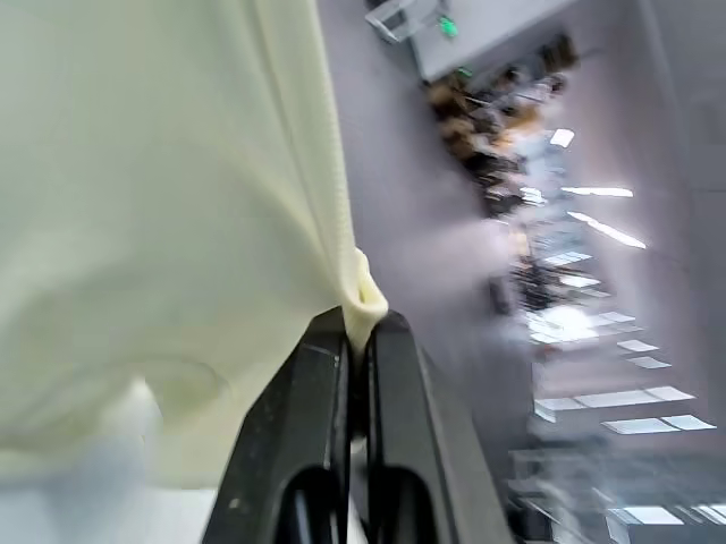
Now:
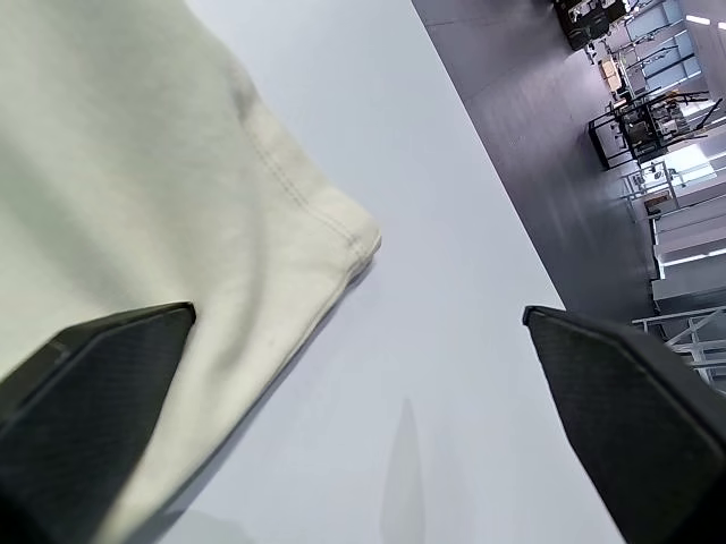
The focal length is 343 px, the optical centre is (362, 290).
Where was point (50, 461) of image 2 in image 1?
on the gripper
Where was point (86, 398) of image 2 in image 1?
on the gripper
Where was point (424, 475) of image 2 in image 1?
out of view
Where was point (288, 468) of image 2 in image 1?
out of view
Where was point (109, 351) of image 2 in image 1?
on the gripper
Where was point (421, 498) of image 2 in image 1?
out of view
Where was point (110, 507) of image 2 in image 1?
on the gripper
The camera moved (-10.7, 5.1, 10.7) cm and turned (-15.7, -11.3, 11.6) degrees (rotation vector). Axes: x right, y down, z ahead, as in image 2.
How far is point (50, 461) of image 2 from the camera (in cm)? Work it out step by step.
Match in image 1: it moves with the camera, so can't triangulate
Depth ≈ 5.3 cm
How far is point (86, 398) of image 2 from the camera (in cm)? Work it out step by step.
Match in image 1: it moves with the camera, so can't triangulate
Depth ≈ 6.0 cm
